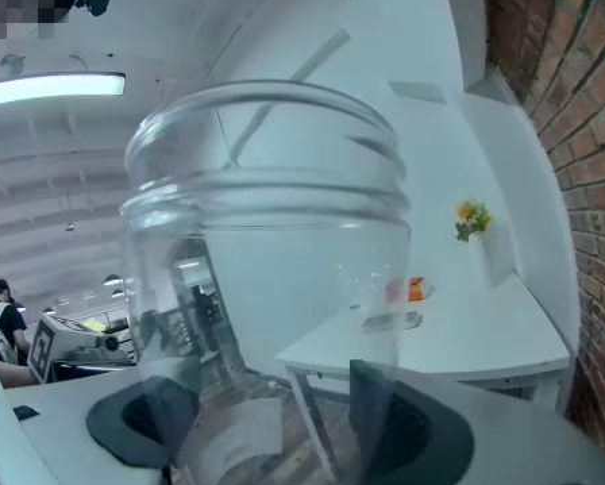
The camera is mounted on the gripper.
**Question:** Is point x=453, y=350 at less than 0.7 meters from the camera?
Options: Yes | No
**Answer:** Yes

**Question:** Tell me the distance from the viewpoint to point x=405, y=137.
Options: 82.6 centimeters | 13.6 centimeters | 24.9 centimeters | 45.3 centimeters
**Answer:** 82.6 centimeters

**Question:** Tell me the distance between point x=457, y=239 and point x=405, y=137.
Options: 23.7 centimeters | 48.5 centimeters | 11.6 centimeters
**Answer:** 48.5 centimeters

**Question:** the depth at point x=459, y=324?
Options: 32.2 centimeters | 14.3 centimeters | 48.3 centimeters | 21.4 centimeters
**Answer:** 48.3 centimeters

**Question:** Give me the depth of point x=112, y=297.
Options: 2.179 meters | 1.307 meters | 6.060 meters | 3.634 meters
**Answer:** 3.634 meters

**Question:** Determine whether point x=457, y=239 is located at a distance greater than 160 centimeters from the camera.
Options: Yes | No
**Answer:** No

